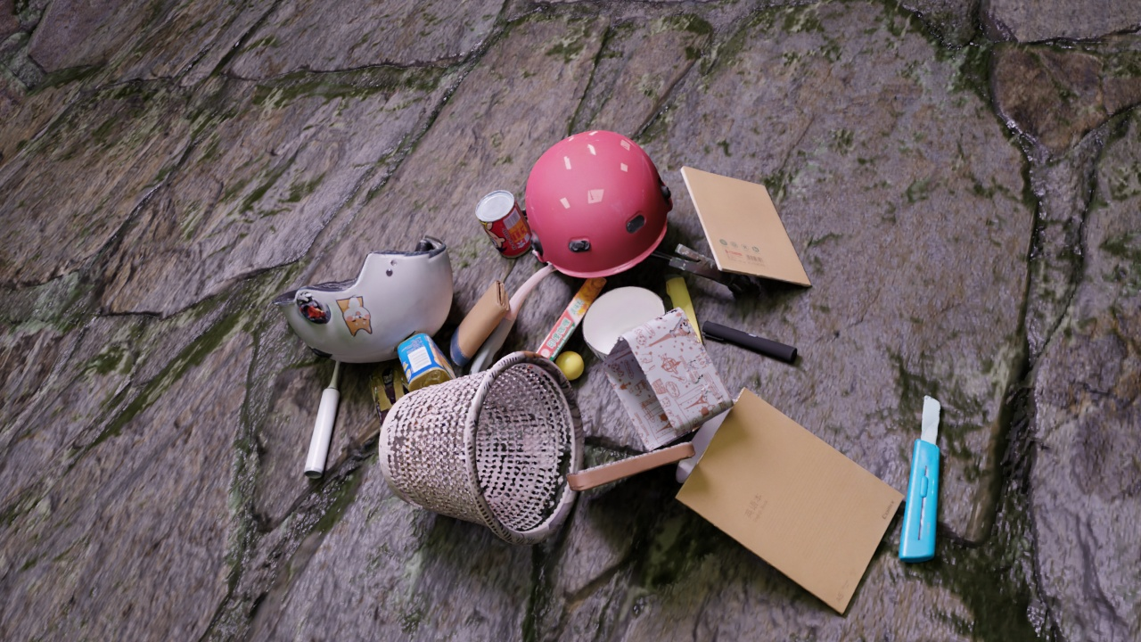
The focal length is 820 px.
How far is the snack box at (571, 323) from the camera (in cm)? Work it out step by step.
Opposite edges: (599, 277), (544, 357)
Actual size across the line of sight ~ 13.8 cm
Apparent size = sqrt((599 - 544)**2 + (357 - 277)**2) = 97 px
Distance = focal length * actual size / apparent size = 820 * 13.8 / 97 = 116.7 cm
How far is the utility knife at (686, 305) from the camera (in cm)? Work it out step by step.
Opposite edges: (679, 275), (701, 344)
Actual size across the line of sight ~ 9.9 cm
Apparent size = sqrt((701 - 679)**2 + (344 - 275)**2) = 72 px
Distance = focal length * actual size / apparent size = 820 * 9.9 / 72 = 112.8 cm
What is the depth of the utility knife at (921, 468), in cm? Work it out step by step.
Opposite edges: (935, 399), (915, 562)
Actual size across the line of sight ~ 18.2 cm
Apparent size = sqrt((935 - 915)**2 + (562 - 399)**2) = 164 px
Distance = focal length * actual size / apparent size = 820 * 18.2 / 164 = 91.0 cm
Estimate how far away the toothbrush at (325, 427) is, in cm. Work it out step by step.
Opposite edges: (338, 361), (312, 479)
Actual size across the line of sight ~ 18.3 cm
Apparent size = sqrt((338 - 312)**2 + (479 - 361)**2) = 121 px
Distance = focal length * actual size / apparent size = 820 * 18.3 / 121 = 124.0 cm
